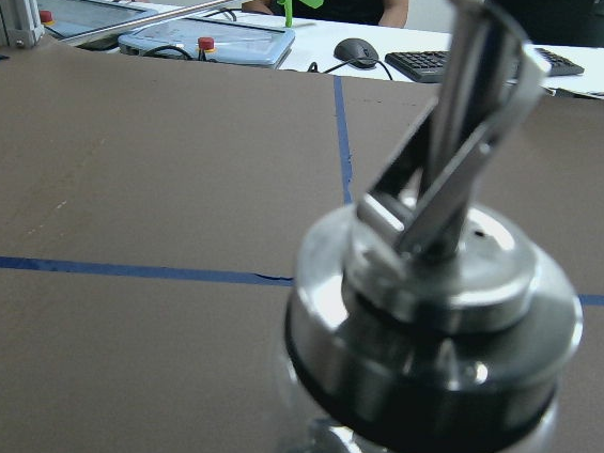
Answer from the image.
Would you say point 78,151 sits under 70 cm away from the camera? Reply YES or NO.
YES
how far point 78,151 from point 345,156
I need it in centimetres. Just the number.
23.9
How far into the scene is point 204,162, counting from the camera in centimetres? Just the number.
43.7
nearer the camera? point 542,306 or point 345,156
point 542,306
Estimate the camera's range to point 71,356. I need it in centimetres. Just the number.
26.4
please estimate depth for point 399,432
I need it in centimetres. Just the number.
8.3
